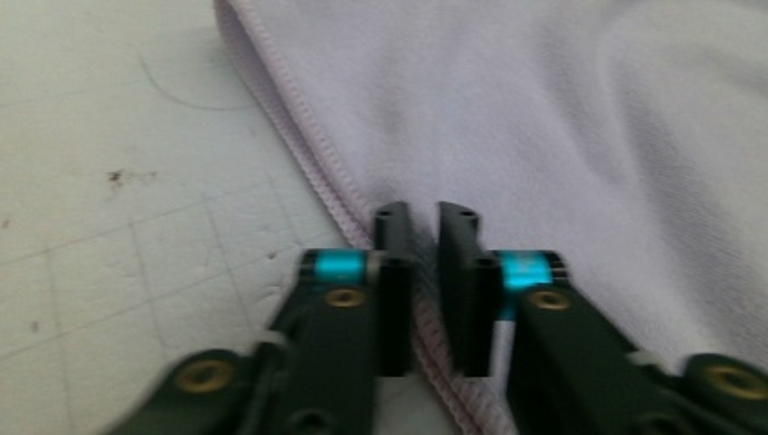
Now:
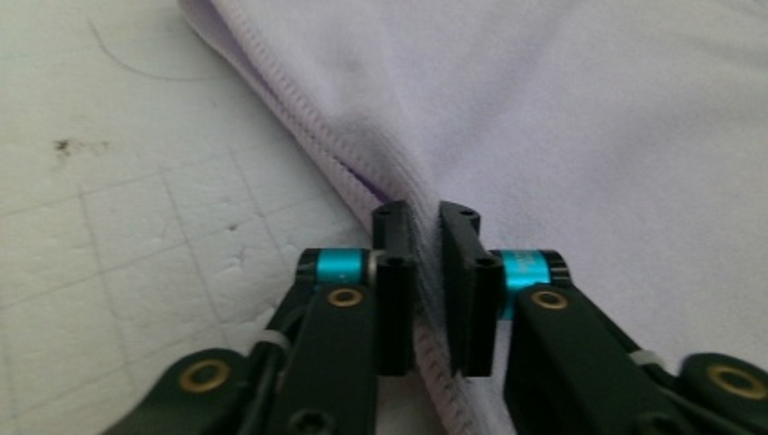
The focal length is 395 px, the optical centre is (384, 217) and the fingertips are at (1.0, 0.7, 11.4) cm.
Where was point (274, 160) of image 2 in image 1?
[311, 187]
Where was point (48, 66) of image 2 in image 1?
[102, 100]
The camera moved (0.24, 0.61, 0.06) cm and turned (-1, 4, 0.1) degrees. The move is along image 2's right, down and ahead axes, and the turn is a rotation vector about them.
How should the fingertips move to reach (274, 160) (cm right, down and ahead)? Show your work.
Same point in image 1: (311, 187)
Lens distortion: small
With the camera's turn undone = (311, 187) rotated by (1, -4, -0.1) degrees = (282, 180)
Parallax in y = 180 - 160 = 20 px
Pixels from centre = 180 - 217 = -37 px
Depth = (focal length · move down - pixels from centre · move ahead) / parallax = (395 · 0.61 - (-37) · 0.06) / 20 = (240.95 - (-2.22)) / 20 = 243.17 / 20 = 12.2 cm
Right of the camera = (x - centre x) · depth / focal length = (274 - 384) · 12.2 / 395 = -3.4 cm
Down from the camera = (y - centre y) · depth / focal length = (160 - 217) · 12.2 / 395 = -1.8 cm
From the fingertips = (right, down, depth) - fingertips = (-3.4, -1.8, 12.2) - (1.0, 0.7, 11.4) = (-4.4, -2.5, 0.8) cm
Would the fingertips close on that exact spot? no
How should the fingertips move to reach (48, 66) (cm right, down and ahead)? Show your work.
Same point in image 1: (102, 100)
Lens distortion: small
With the camera's turn undone = (102, 100) rotated by (1, -4, -0.1) degrees = (56, 86)
Parallax in y = 86 - 66 = 20 px
Pixels from centre = 86 - 217 = -131 px
Depth = (focal length · move down - pixels from centre · move ahead) / parallax = (395 · 0.61 - (-131) · 0.06) / 20 = (240.95 - (-7.86)) / 20 = 248.81 / 20 = 12.4 cm
Right of the camera ≈ -10.7 cm
Down from the camera ≈ -4.8 cm
From the fingertips = (right, down, depth) - fingertips = (-10.7, -4.8, 12.4) - (1.0, 0.7, 11.4) = (-11.7, -5.5, 1.0) cm
Would the fingertips close on that exact spot? no
